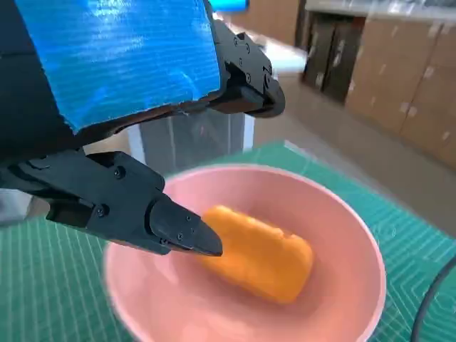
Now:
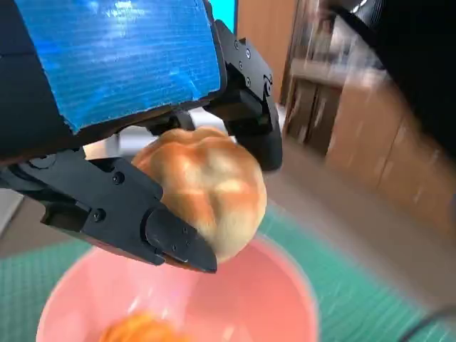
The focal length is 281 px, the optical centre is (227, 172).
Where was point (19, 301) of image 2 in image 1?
[73, 248]
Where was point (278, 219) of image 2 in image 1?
[312, 161]
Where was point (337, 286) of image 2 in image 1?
[380, 222]
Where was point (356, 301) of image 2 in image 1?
[401, 235]
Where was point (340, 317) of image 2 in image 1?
[387, 251]
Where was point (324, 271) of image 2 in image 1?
[365, 208]
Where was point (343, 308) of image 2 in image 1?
[388, 242]
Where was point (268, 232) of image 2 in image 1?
[304, 174]
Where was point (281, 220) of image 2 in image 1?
[315, 162]
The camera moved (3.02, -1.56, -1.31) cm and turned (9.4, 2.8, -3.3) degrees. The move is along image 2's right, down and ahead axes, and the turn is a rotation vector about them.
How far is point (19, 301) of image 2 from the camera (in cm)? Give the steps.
Match in image 1: (73, 248)
Lens distortion: small
With the camera's turn undone = (73, 248) rotated by (-9.4, -2.8, 3.3) degrees = (39, 293)
Shift in x = 39 - 19 = 20 px
Pixels from centre = 39 - 227 = -188 px
Depth = (focal length * move right - pixels from centre * move ahead) / shift = (281 * 3.02 - (-188) * (-1.31)) / 20 = (848.62 - 246.28) / 20 = 602.34 / 20 = 30.1 cm
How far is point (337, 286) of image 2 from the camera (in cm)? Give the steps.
Match in image 1: (380, 222)
Lens distortion: small
With the camera's turn undone = (380, 222) rotated by (-9.4, -2.8, 3.3) degrees = (365, 278)
Shift in x = 365 - 337 = 28 px
Pixels from centre = 365 - 227 = 138 px
Depth = (focal length * move right - pixels from centre * move ahead) / shift = (281 * 3.02 - 138 * (-1.31)) / 28 = (848.62 - (-180.78)) / 28 = 1029.4 / 28 = 36.8 cm
